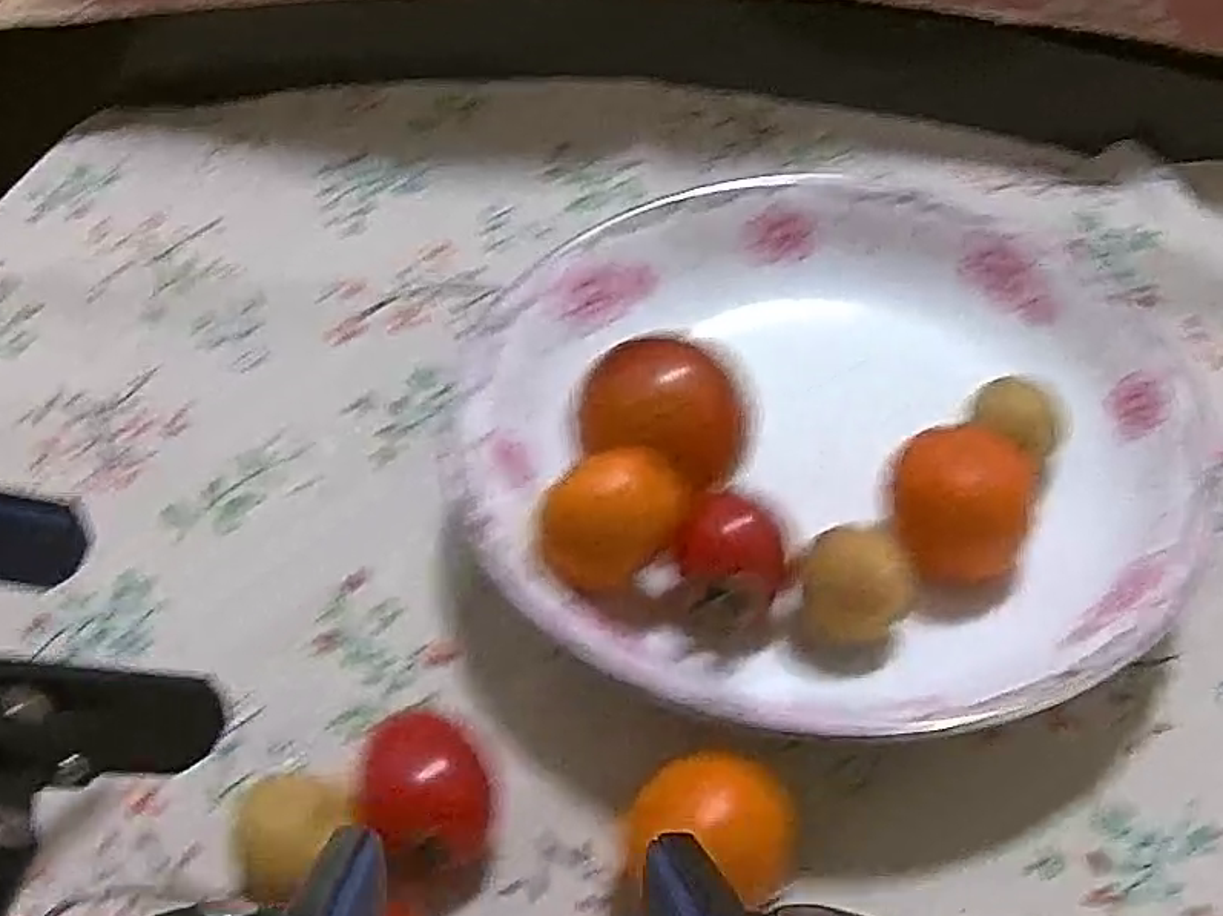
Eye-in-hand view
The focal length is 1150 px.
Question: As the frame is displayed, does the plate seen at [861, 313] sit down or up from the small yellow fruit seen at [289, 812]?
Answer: up

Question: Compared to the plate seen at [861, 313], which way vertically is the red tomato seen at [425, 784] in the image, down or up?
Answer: down

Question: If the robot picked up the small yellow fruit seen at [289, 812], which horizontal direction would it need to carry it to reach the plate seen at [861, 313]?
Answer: right

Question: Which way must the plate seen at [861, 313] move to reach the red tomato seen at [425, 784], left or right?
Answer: left

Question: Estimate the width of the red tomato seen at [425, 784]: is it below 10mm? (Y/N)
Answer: N

